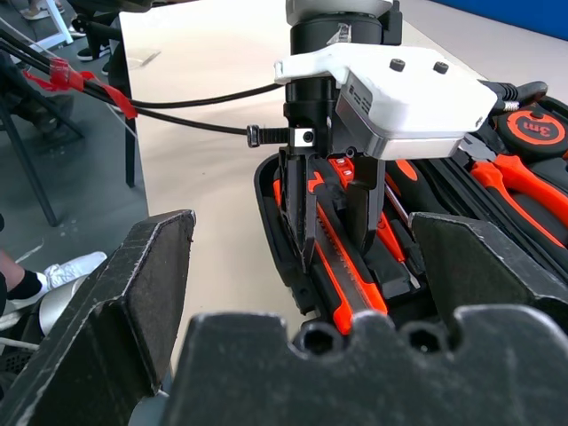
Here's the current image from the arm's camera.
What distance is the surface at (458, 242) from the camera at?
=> 7.9 cm
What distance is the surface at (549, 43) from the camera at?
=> 43.8 cm
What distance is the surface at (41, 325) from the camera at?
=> 35.1 cm
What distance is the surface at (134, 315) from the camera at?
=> 6.1 cm
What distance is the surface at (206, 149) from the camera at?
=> 33.3 cm
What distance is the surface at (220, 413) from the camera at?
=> 4.0 cm
